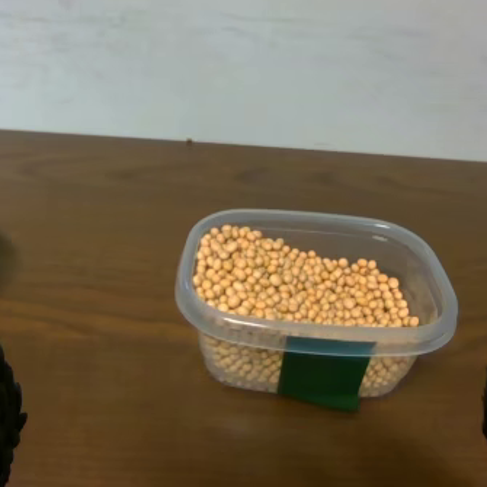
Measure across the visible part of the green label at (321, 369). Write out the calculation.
Actual size ≈ 4.6 cm
Edges: (284, 362), (362, 377)
Size in the image = sqrt((362 - 284)^2 + (377 - 362)^2) = 79 px
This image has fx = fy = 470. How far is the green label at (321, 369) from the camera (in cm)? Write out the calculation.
Distance = focal length * actual size / size in the image = 470 * 4.6 / 79 = 27.4 cm
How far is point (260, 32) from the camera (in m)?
0.541
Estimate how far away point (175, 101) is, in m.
0.581
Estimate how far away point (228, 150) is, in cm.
59.3
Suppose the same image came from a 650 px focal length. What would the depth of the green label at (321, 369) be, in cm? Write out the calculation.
Distance = focal length * actual size / size in the image = 650 * 4.6 / 79 = 37.8 cm
